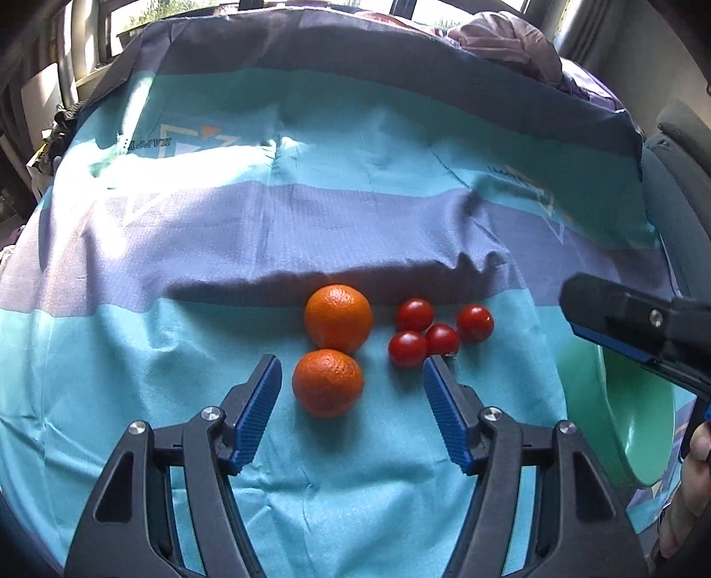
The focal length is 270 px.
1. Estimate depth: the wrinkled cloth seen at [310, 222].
241mm
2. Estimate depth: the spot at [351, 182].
294mm
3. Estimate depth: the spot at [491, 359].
203mm
